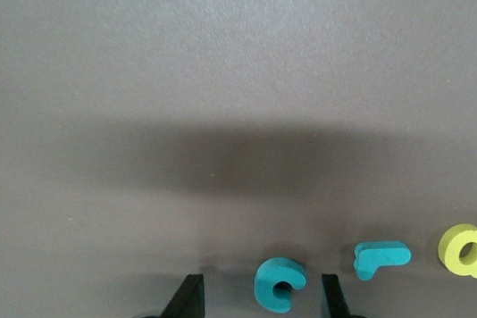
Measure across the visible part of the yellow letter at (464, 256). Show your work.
True size ≈ 2.5 cm
Opposite edges: (458, 274), (475, 226)
Size in the image = √((475 - 458)² + (274 - 226)²) = 51 px
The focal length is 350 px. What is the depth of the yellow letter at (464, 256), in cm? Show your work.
Distance from the camera = focal length × true size / size in the image = 350 × 2.5 / 51 = 17.2 cm
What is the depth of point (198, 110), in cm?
14.6
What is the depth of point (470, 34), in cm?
14.8
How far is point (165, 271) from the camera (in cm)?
16.1
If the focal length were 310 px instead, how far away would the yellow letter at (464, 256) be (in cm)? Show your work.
Distance from the camera = focal length × true size / size in the image = 310 × 2.5 / 51 = 15.2 cm
